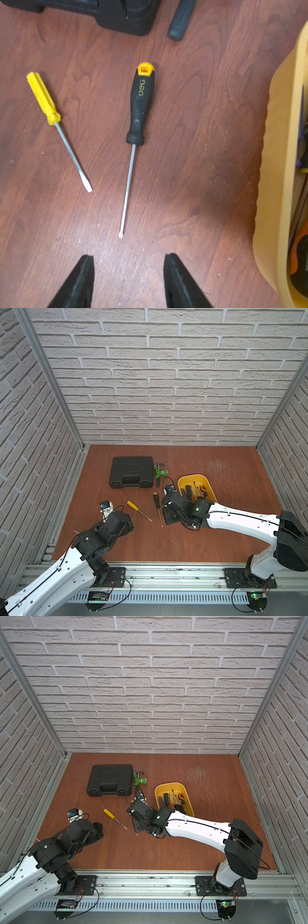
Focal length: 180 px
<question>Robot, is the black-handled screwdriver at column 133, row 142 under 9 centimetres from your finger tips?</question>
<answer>No.</answer>
